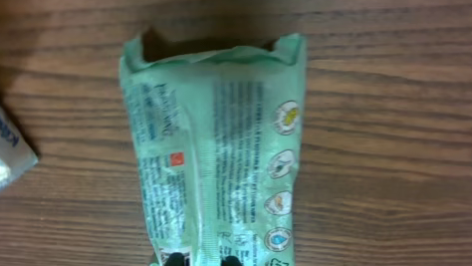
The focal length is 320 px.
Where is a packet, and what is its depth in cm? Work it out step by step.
Location: (214, 101)
Edge pixels: (137, 159), (298, 159)
Size in pixels = 298 - 137 = 161 px
Physical size: about 6.2 cm
Depth = focal length * physical size / size in pixels = 320 * 6.2 / 161 = 12.3 cm
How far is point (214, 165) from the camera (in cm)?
12.6
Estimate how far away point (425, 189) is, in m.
0.157
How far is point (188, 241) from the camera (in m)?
0.140
